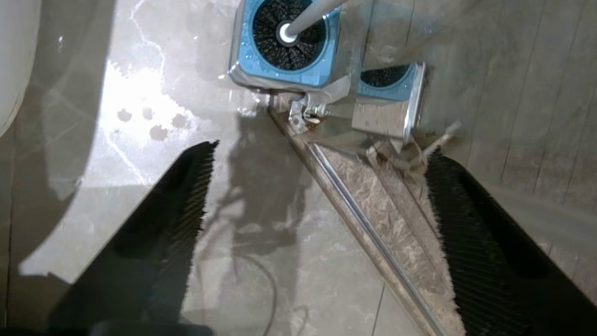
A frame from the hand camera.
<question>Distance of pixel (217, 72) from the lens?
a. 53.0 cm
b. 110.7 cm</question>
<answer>a</answer>
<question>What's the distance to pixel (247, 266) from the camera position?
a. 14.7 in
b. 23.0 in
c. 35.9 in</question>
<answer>b</answer>
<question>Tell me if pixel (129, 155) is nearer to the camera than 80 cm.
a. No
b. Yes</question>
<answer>b</answer>
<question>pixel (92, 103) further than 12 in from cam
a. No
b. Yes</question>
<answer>b</answer>
